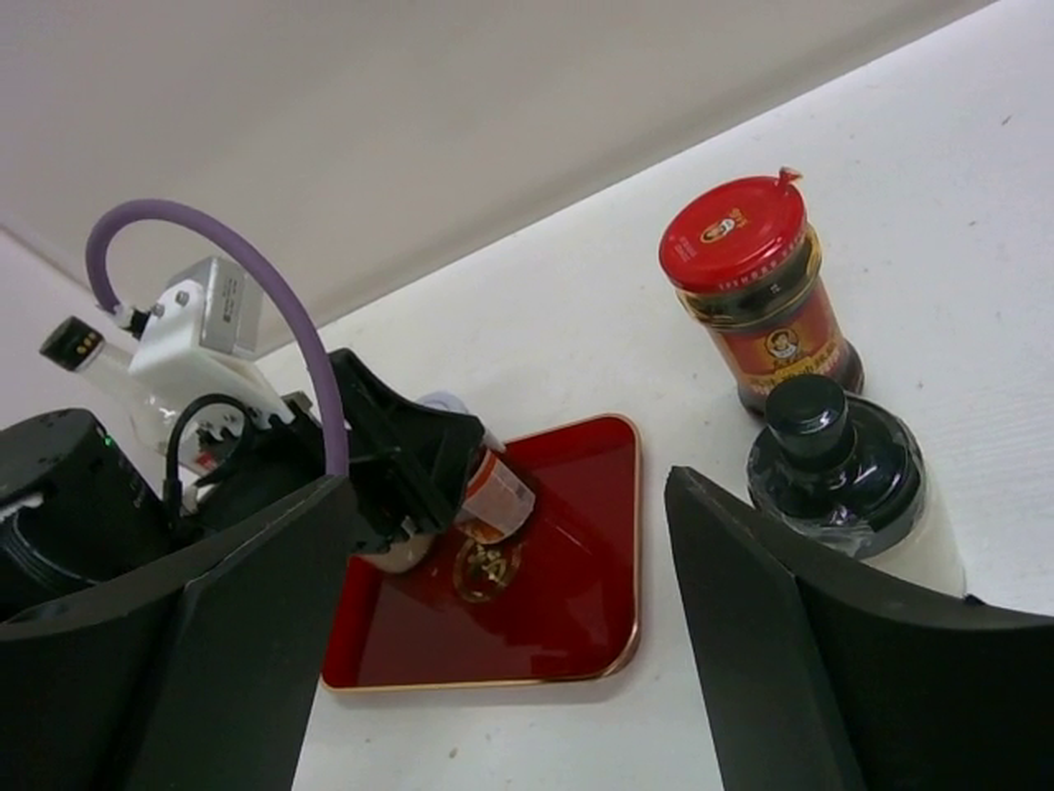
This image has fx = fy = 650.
**Judging by the image, how wide do you think the black cap at pixel 74,341 is (centimeters)?**
~3.0 centimetres

**Find the real distance, not the image one, between the black cap at pixel 74,341 and the red tray at pixel 532,608. In centimeters, please.**
~33.4 centimetres

